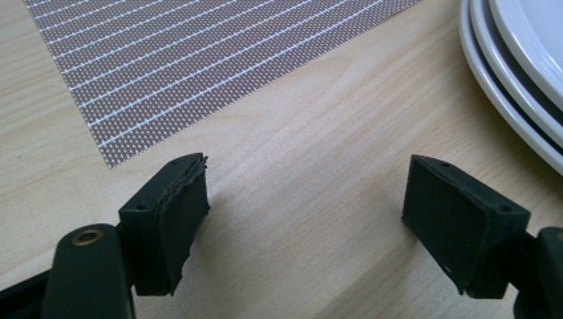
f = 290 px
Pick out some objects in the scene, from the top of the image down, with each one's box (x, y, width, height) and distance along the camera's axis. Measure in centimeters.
1. white plate: [459, 0, 104, 174]; 11.8 cm
2. white plate: [470, 0, 93, 148]; 9.9 cm
3. brown striped placemat: [24, 0, 397, 167]; 13.8 cm

